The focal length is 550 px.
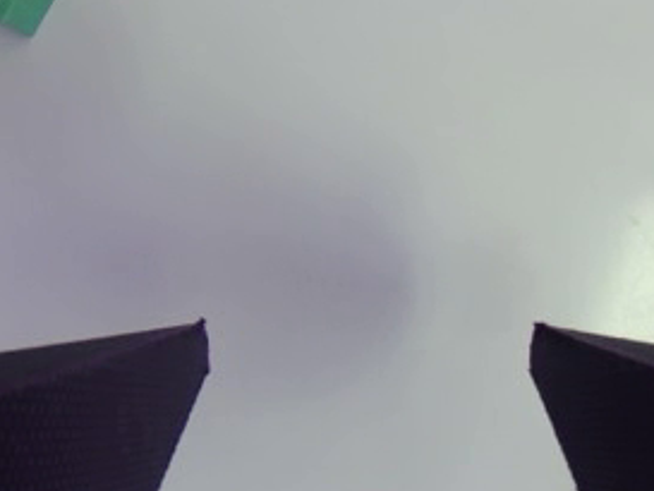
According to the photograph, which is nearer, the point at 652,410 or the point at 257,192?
the point at 652,410

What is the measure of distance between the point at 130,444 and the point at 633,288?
5.72 inches

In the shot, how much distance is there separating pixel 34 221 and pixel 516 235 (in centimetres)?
15.6

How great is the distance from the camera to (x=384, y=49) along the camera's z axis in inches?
5.97

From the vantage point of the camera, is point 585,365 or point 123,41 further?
point 123,41

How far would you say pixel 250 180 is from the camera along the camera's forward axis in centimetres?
15.9

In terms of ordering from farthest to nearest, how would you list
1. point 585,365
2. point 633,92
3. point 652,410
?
point 633,92
point 585,365
point 652,410

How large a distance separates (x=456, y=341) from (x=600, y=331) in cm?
4.6

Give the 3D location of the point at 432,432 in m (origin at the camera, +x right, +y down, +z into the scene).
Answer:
(0.032, 0.059, 0.161)

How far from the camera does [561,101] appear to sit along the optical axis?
0.148 meters

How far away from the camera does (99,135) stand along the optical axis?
163mm

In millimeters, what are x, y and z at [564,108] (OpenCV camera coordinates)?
(70, -40, 148)

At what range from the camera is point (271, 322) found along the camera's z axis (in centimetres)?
16.2

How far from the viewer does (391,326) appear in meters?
0.159

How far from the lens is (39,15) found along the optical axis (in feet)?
0.523

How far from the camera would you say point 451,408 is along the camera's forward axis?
159 mm

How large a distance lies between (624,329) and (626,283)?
1.5 centimetres

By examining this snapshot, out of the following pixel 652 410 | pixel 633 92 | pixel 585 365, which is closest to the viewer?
pixel 652 410

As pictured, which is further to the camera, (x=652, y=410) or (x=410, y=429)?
(x=410, y=429)

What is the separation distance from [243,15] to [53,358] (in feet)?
0.394

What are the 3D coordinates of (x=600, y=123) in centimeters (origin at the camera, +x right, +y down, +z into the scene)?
(8.2, -3.6, 14.7)

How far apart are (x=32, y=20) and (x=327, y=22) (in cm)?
10.4

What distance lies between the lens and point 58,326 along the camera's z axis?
171 mm
